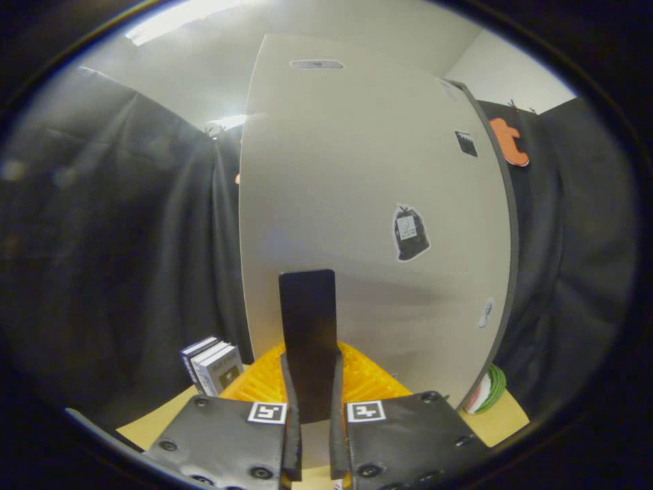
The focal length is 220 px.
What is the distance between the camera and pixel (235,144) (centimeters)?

About 98 cm

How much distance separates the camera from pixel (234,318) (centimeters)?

About 84 cm

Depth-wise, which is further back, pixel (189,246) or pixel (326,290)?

Pixel (189,246)

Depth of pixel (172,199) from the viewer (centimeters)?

About 71 cm

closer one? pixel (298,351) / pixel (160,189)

Pixel (298,351)

